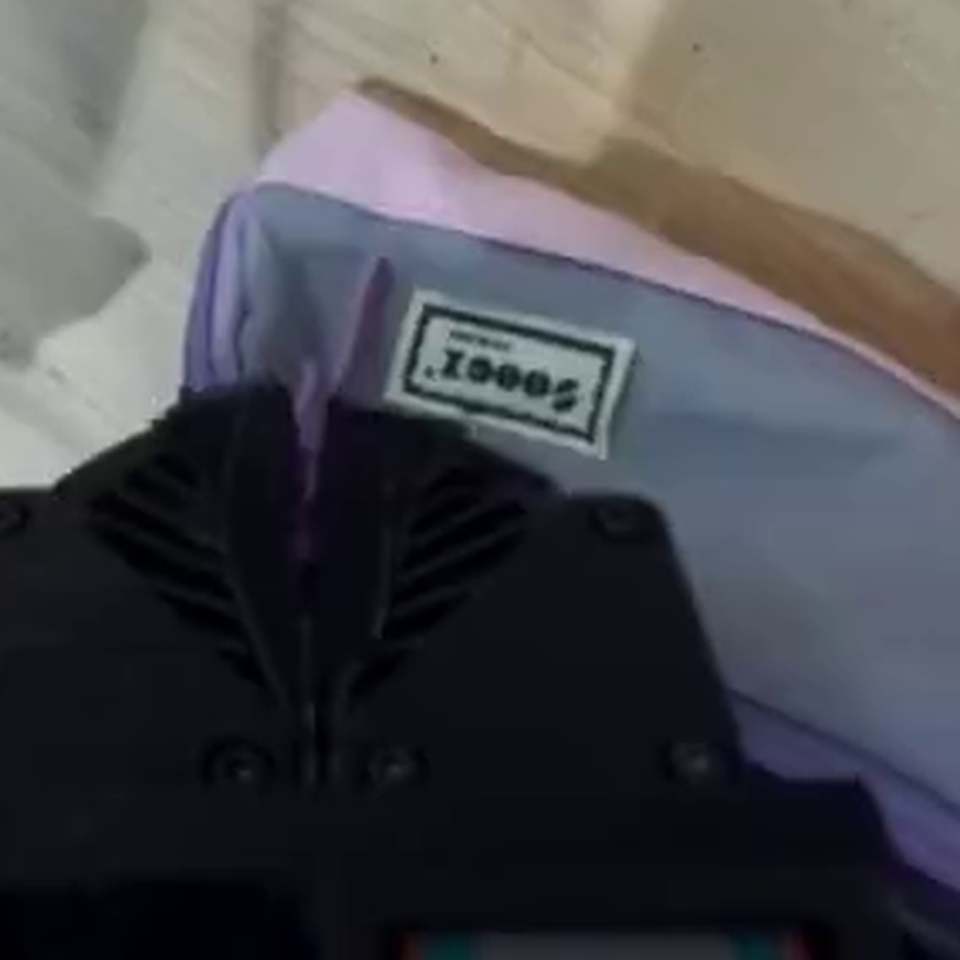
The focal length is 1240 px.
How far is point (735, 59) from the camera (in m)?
0.22
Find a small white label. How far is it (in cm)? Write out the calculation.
Location: (508, 376)
Opposite edges: (397, 340), (615, 399)
Size in the image = sqrt((615 - 397)^2 + (399 - 340)^2) = 226 px
Physical size ≈ 3.8 cm
Distance from the camera = focal length * physical size / size in the image = 1240 * 3.8 / 226 = 20.8 cm
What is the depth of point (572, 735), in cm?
11.5
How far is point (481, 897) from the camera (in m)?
0.09
